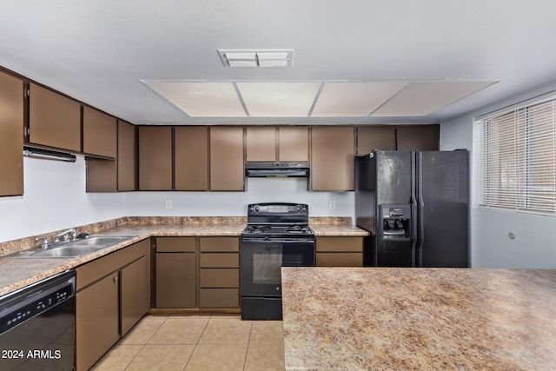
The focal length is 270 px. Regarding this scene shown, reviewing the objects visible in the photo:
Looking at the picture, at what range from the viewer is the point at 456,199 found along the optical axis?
9.12 feet

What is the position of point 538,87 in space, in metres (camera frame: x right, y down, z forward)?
(2.04, -0.77, 2.12)

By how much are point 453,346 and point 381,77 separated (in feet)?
5.39

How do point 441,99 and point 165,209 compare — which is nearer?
point 441,99

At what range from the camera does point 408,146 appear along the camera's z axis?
3.33 metres

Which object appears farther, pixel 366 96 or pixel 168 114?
pixel 168 114

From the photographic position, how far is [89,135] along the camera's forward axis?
2.49 m

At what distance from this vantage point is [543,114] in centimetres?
213

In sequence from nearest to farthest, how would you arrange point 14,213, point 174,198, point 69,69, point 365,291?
point 365,291
point 69,69
point 14,213
point 174,198

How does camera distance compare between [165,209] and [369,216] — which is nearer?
[369,216]

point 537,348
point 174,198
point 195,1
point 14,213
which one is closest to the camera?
point 537,348

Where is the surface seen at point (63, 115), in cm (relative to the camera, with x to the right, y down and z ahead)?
(-172, -56, 217)

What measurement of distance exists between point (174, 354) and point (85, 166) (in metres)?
2.11

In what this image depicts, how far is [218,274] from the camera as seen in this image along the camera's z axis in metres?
2.99

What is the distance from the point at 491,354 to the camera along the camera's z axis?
82cm

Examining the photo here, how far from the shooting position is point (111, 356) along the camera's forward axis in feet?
7.47

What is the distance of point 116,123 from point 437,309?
3.26 metres

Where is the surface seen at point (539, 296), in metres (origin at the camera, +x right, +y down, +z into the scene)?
(1.21, 0.51, 1.25)

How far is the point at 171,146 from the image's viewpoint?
3.33 m

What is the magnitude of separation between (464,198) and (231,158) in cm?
259

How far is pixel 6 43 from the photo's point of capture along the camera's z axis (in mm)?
1417

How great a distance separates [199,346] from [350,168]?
247 centimetres

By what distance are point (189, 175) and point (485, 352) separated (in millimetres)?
3103
